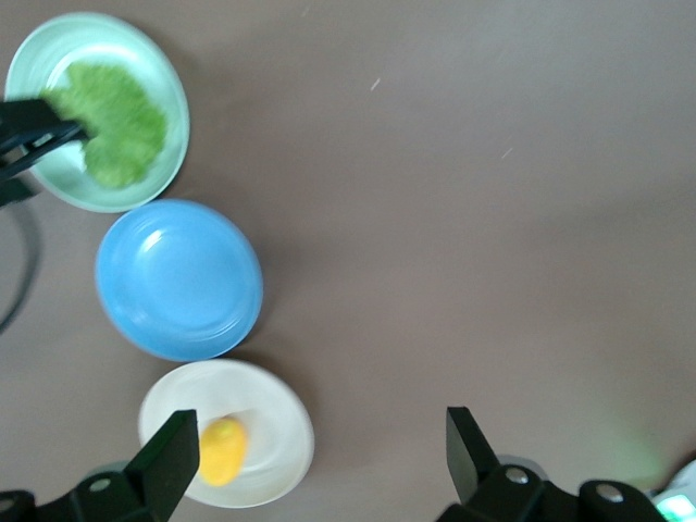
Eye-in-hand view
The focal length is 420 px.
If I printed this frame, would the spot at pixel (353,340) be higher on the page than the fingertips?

Yes.

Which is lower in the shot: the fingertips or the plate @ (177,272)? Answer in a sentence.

The fingertips are lower in the shot.

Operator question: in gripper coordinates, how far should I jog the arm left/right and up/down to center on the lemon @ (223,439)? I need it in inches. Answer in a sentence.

The alignment correction needed for the lemon @ (223,439) in the gripper frame is 5.6 inches to the left and 7.8 inches down.

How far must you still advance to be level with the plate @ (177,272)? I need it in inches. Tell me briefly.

Around 13.5 inches to go.

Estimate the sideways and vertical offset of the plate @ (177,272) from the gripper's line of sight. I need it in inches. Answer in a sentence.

Adjust 7.6 inches to the left and 0.3 inches up.

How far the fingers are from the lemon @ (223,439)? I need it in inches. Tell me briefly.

Looks like 16.3 inches.

